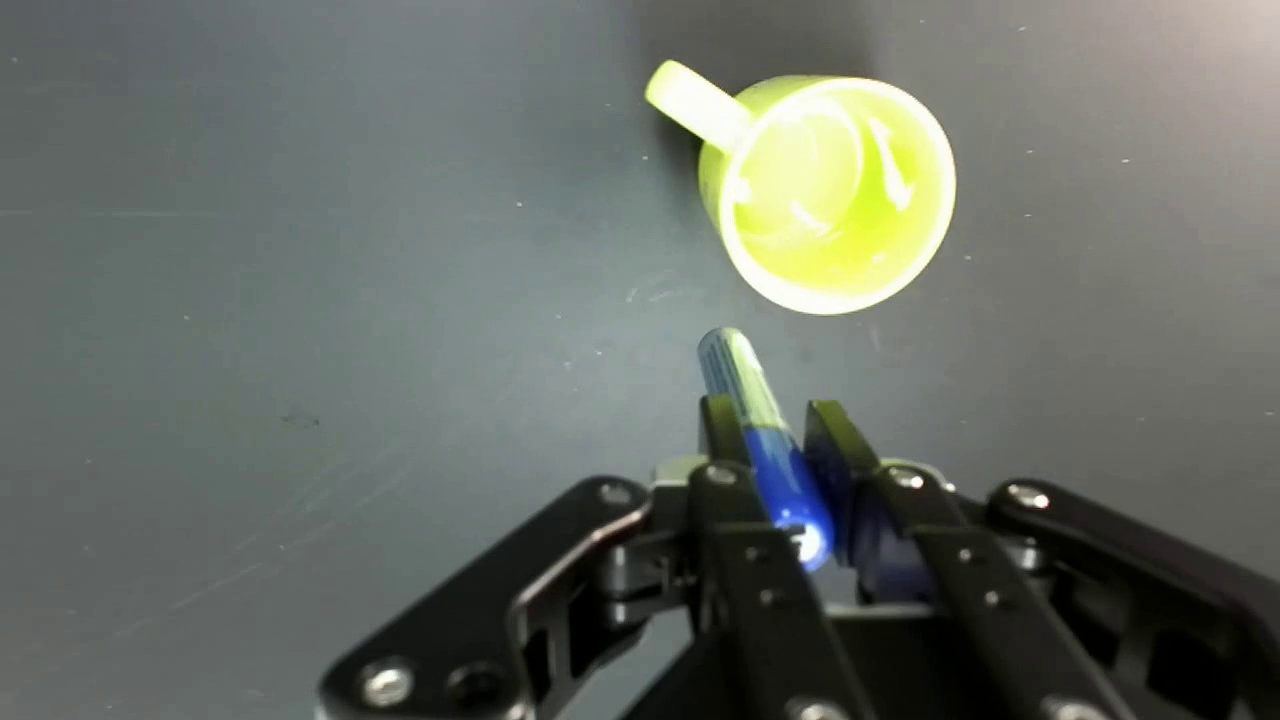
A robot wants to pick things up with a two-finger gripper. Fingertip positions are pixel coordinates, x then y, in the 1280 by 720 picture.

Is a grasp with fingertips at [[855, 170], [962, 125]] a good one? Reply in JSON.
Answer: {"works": true}

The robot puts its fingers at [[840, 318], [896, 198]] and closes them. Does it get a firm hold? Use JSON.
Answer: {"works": false, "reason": "finger_hits_object"}

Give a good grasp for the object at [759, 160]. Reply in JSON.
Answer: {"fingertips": [[695, 201], [901, 81]]}

